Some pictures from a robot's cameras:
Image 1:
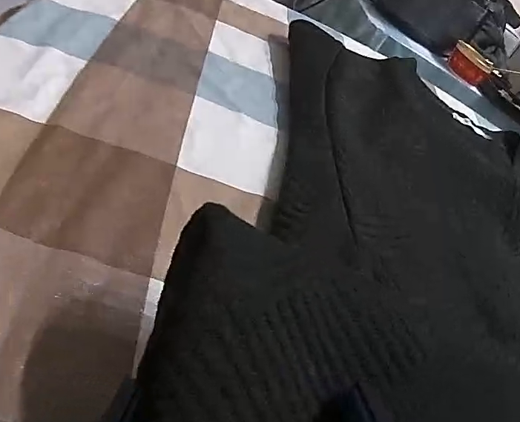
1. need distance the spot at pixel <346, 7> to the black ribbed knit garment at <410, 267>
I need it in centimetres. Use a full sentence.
The direct distance between the spot at pixel <346, 7> and the black ribbed knit garment at <410, 267> works out to 128.5 cm.
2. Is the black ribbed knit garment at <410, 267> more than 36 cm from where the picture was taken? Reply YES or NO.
NO
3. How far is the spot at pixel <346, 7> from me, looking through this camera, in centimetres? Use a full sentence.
The camera depth at the spot at pixel <346, 7> is 132.1 cm.
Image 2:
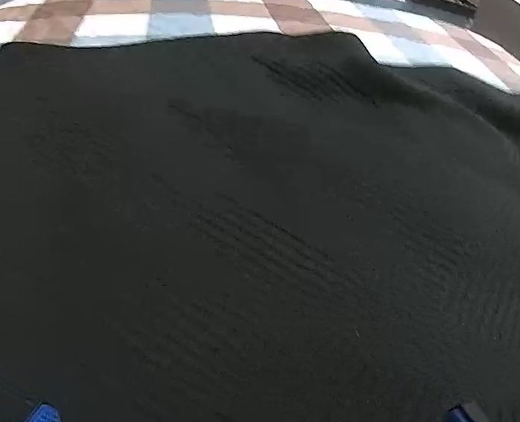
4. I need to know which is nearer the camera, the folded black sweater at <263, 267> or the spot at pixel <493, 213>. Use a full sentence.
Of the spot at pixel <493, 213> and the folded black sweater at <263, 267>, the one nearer the lens is the folded black sweater at <263, 267>.
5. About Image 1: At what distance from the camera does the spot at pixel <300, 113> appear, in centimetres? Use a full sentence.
The camera depth at the spot at pixel <300, 113> is 29.6 cm.
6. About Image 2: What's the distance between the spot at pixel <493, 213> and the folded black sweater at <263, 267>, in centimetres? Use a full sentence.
The distance of the spot at pixel <493, 213> from the folded black sweater at <263, 267> is about 15.5 cm.
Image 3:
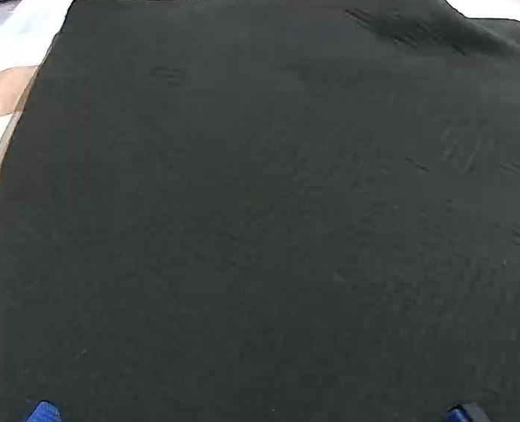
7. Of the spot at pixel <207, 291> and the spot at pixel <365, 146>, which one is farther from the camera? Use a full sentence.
Given the spot at pixel <365, 146> and the spot at pixel <207, 291>, the farther one from the lens is the spot at pixel <365, 146>.
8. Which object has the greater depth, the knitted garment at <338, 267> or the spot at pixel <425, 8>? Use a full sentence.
Of the knitted garment at <338, 267> and the spot at pixel <425, 8>, the more distant from the viewpoint is the spot at pixel <425, 8>.
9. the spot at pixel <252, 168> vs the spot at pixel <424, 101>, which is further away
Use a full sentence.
Of the spot at pixel <252, 168> and the spot at pixel <424, 101>, the camera is farther from the spot at pixel <424, 101>.
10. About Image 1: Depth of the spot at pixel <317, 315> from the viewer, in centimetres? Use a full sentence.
The estimated depth of the spot at pixel <317, 315> from the camera is 12.5 cm.
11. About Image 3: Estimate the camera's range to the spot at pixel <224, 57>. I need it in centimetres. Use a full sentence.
The spot at pixel <224, 57> lies at roughly 27.8 cm from the camera.
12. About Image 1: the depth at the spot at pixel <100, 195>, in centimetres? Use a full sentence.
Judging by eye, the spot at pixel <100, 195> is 19.7 cm from the camera.
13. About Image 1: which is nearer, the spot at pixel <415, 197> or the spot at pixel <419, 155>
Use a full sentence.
The spot at pixel <415, 197> and the spot at pixel <419, 155> differ in depth, and the closer of them is the spot at pixel <415, 197>.
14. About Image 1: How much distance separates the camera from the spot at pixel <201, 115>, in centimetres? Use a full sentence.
The photo places the spot at pixel <201, 115> at a depth of 27.3 cm.
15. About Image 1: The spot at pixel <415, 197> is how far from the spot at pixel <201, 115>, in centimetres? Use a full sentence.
The direct distance between the spot at pixel <201, 115> and the spot at pixel <415, 197> works out to 14.5 cm.
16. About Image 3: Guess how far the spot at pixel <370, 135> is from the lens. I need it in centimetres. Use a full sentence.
From where the picture was taken, the spot at pixel <370, 135> is about 22.8 cm away.
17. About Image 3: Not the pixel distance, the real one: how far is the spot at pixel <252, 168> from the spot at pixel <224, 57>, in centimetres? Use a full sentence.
The straight-line distance between the spot at pixel <252, 168> and the spot at pixel <224, 57> is 10.9 cm.
